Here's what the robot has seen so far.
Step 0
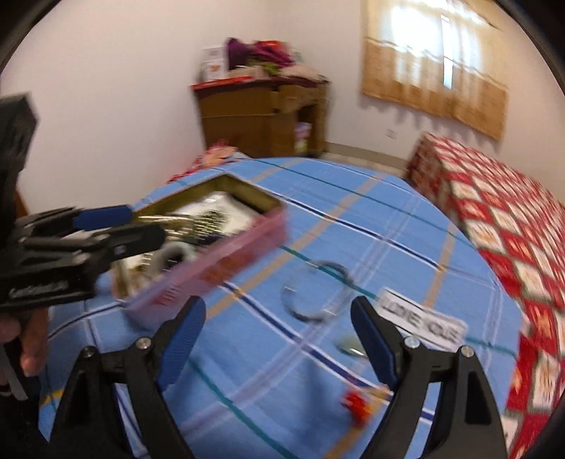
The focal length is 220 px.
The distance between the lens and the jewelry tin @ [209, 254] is 17.9 centimeters.
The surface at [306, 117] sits 164.1 centimeters from the camera.
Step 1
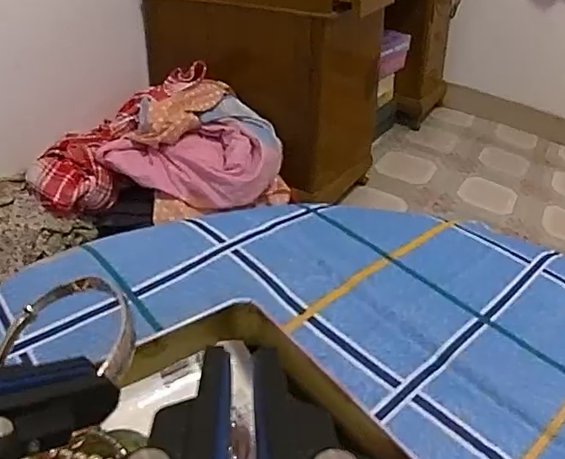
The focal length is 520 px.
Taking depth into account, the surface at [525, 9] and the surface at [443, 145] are 67.3 centimeters apart.
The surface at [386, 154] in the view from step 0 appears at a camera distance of 184.0 centimeters.
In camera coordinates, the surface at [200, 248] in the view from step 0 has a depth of 23.3 centimeters.
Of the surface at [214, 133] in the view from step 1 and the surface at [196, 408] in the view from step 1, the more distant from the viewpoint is the surface at [214, 133] in the view from step 1.
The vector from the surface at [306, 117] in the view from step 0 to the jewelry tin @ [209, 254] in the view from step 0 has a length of 184.7 centimeters.
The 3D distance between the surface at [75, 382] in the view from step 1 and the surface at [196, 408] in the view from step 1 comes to 7.3 centimeters.
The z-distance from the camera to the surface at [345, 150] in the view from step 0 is 203.6 centimeters.
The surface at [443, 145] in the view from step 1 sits 186.1 centimeters from the camera.
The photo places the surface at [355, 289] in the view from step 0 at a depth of 19.5 centimeters.
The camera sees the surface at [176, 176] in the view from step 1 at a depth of 112.9 centimeters.
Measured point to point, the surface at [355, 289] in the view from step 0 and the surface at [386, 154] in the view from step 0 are 214.6 centimeters apart.
